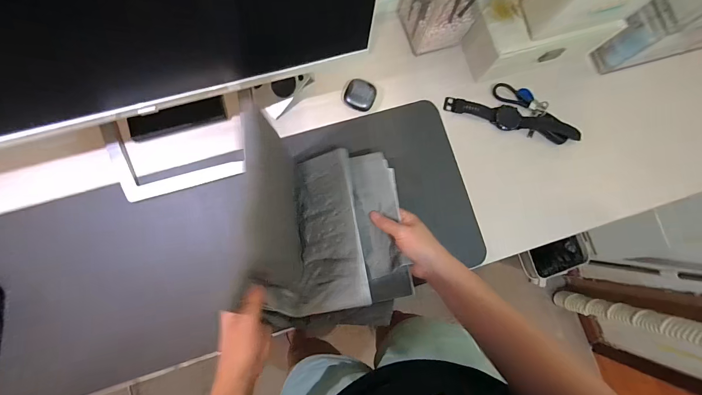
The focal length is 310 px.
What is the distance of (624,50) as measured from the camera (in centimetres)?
52.5

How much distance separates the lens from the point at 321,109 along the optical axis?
52.6cm

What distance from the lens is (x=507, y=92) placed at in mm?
550

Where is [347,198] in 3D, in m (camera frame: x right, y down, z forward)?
(-0.005, 0.002, 0.420)

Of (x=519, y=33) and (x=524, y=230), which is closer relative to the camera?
(x=519, y=33)

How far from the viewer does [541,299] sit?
4.087ft

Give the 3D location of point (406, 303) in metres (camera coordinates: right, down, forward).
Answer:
(0.147, 0.279, 0.819)

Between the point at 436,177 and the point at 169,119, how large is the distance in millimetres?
476

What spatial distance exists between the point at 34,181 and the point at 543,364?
0.787 m

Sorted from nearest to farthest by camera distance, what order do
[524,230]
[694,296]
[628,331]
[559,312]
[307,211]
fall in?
[307,211] → [524,230] → [694,296] → [628,331] → [559,312]

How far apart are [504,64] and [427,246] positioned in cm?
36.7

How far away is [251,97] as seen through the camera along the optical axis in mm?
534

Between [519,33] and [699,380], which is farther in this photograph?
[699,380]

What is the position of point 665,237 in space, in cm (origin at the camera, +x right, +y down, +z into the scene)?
(87.0, 10.9, 85.9)

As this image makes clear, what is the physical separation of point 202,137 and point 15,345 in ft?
1.391

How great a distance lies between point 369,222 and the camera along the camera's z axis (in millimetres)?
455

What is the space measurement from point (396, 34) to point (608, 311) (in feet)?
3.693

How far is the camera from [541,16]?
463 mm

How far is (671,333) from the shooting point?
84.3cm

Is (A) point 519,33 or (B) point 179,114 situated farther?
(B) point 179,114

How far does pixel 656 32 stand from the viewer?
475 millimetres

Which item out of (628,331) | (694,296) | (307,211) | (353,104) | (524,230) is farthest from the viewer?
(628,331)

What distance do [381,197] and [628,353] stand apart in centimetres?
131.5
